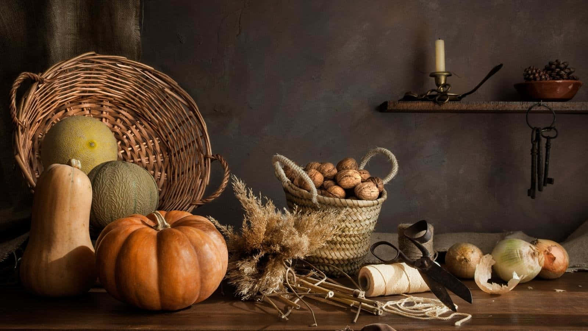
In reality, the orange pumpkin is 7 inches wide.
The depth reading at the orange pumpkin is 36 inches.
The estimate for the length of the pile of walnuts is 7 inches.
